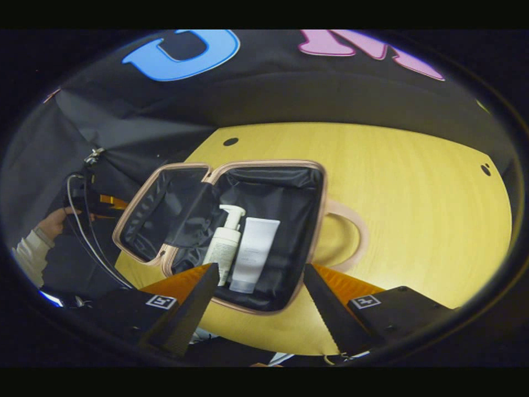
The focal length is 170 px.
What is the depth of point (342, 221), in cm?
26.7
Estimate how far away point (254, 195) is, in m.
0.34
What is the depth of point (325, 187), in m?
0.23
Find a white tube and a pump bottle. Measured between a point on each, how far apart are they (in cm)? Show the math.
White tube: at (253, 253), depth ≈ 27.8 cm
Pump bottle: at (225, 245), depth ≈ 27.8 cm
Difference across the image ≈ 5.1 cm
Depth difference = 27.8 − 27.8 = 0.0 cm
Straight-line distance = √(difference across the image² + depth difference²) = √(5.1² + 0.0²) = 5.1 cm
